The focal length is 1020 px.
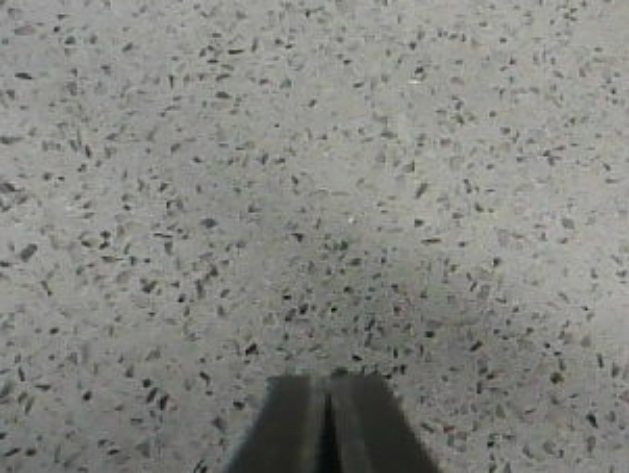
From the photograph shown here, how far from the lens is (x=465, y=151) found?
223 millimetres

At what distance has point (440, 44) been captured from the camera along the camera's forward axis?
0.758 feet

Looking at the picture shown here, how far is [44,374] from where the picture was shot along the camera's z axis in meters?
0.20

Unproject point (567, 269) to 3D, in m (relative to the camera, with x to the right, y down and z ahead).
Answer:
(0.054, 0.007, 0.217)

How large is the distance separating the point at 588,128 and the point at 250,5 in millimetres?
80

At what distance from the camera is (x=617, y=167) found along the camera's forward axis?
0.23 metres

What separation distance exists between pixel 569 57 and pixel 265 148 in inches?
2.97

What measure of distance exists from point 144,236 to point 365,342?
4.9cm

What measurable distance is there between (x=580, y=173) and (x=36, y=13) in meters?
0.12

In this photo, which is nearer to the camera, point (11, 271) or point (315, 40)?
point (11, 271)

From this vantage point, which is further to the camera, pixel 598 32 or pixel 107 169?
pixel 598 32

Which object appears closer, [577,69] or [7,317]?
[7,317]

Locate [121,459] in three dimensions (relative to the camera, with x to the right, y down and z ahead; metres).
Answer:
(-0.036, 0.041, 0.192)

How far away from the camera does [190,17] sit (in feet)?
0.73

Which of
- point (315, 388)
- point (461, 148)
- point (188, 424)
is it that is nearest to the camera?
point (315, 388)

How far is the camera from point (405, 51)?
22.9 centimetres

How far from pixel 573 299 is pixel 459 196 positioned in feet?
0.10

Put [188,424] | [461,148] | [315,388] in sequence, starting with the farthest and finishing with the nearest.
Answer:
1. [461,148]
2. [188,424]
3. [315,388]

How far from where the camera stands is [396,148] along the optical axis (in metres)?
0.22

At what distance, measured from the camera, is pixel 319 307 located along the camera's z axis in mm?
207

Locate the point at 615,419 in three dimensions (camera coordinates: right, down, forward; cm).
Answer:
(6.0, 3.7, 20.7)

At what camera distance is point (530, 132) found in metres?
0.23

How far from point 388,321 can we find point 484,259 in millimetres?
25
